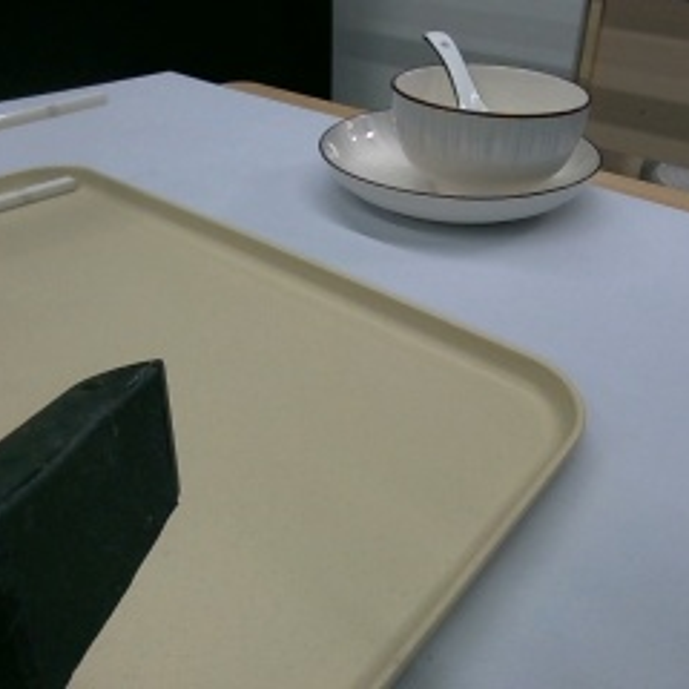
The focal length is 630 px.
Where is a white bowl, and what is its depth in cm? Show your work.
Position in the image: (506, 147)
Opposite edges: (393, 117), (582, 134)
Size in pixels = sqrt((582 - 393)^2 + (134 - 117)^2) = 190 px
Physical size: about 10.4 cm
Distance from the camera = focal length * physical size / size in pixels = 630 * 10.4 / 190 = 34.5 cm
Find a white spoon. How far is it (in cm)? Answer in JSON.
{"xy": [440, 38], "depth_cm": 40.1}
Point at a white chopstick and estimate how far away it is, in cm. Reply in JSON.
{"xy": [58, 107], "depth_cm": 53.4}
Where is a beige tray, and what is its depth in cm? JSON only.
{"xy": [374, 432], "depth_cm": 22.1}
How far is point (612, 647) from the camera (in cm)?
16.1
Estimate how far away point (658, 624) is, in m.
0.167
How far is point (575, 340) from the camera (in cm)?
27.6
